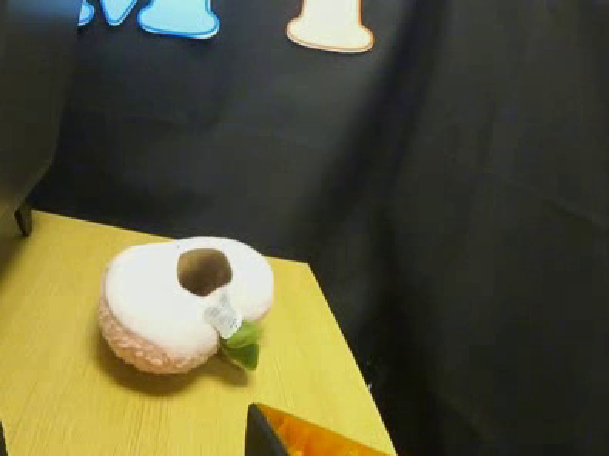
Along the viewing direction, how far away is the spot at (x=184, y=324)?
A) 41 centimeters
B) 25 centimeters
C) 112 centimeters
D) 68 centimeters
A
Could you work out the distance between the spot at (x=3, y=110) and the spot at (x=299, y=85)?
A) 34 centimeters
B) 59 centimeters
B
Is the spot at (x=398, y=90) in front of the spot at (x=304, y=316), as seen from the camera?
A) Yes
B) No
B
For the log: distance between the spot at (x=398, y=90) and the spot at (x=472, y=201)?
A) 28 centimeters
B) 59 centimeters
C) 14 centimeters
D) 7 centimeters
A
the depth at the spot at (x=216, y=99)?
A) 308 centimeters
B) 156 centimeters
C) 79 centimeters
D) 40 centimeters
C
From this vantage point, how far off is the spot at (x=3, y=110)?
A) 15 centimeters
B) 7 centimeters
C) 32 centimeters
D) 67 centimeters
C
